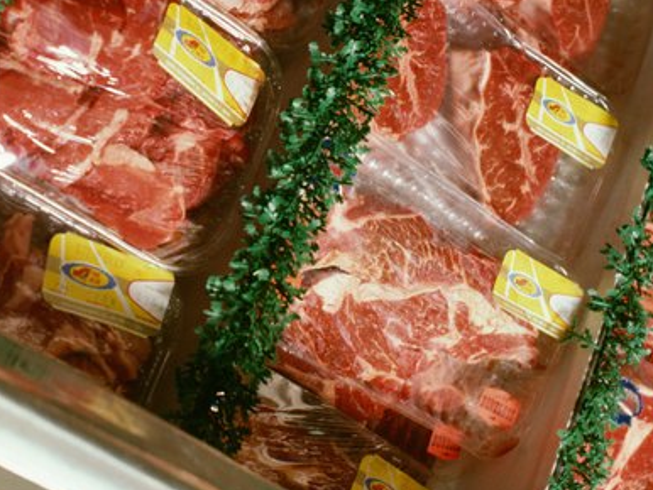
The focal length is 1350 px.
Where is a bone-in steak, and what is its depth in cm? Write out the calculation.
Position in the image: (408, 326)
Edges: (320, 255), (516, 414)
Size in pixels = √((516 - 320)² + (414 - 255)²) = 252 px
True size ≈ 19.5 cm
Distance = focal length × true size / size in pixels = 1350 × 19.5 / 252 = 104.5 cm
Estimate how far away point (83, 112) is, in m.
0.92
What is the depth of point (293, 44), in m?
1.06
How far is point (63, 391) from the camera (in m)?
0.67
